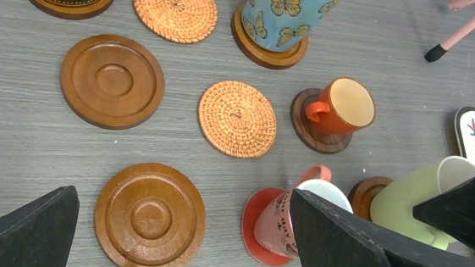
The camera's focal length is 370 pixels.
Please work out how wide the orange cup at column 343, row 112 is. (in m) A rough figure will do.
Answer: Maybe 0.07 m.
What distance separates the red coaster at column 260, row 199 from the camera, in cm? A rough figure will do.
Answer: Depth: 40 cm.
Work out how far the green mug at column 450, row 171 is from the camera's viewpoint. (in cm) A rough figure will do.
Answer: It's roughly 38 cm from the lens.
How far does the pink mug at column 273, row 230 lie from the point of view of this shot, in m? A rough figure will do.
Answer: 0.34 m or so.
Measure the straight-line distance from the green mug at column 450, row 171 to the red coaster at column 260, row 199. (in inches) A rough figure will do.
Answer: Close to 8 in.
